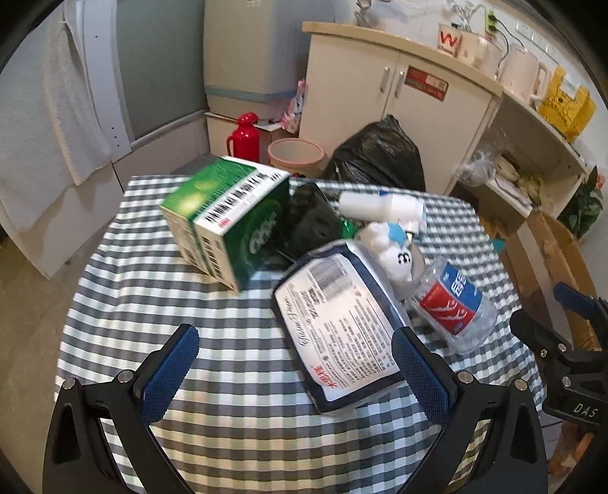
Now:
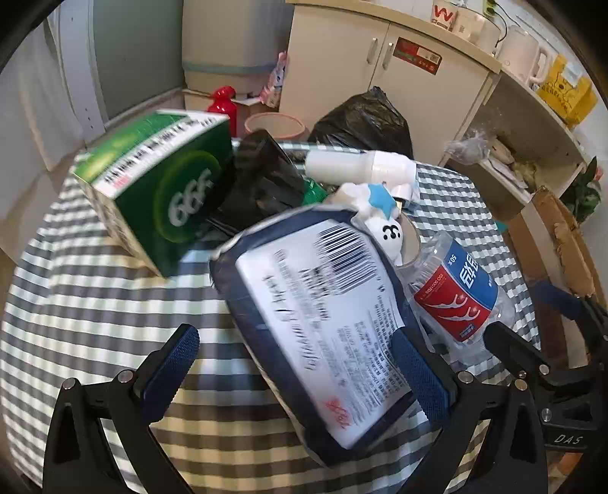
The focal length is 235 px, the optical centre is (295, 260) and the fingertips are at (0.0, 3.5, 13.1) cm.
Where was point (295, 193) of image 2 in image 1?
[332, 229]
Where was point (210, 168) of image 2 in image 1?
[276, 211]
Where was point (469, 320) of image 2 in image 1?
[459, 319]
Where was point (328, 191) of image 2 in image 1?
[356, 226]
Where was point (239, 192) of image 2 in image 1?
[293, 228]
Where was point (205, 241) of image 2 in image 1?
[267, 264]
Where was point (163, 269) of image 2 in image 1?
[238, 285]
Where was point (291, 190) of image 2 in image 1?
[330, 227]
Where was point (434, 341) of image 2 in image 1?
[434, 338]
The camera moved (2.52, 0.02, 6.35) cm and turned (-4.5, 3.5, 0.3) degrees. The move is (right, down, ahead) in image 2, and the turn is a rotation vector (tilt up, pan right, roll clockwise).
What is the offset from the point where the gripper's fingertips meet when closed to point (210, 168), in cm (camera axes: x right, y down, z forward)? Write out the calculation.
Same point in image 1: (276, 211)
Lens distortion: too large to triangulate
Estimated depth ≈ 13.6 cm
Right of the camera ≈ -5.4 cm
Down from the camera ≈ -5.9 cm
From the fingertips = (right, down, depth) - fingertips = (-5.4, -5.9, 13.6) - (0.0, 3.5, 13.1) = (-5.4, -9.4, 0.5) cm
Between the fingers? no
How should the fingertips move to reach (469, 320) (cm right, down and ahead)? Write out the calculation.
Same point in image 1: (459, 319)
Lens distortion: too large to triangulate
Estimated depth ≈ 11.4 cm
Right of the camera ≈ 11.0 cm
Down from the camera ≈ 3.8 cm
From the fingertips = (right, down, depth) - fingertips = (11.0, 3.8, 11.4) - (0.0, 3.5, 13.1) = (11.0, 0.3, -1.7) cm
Between the fingers? no
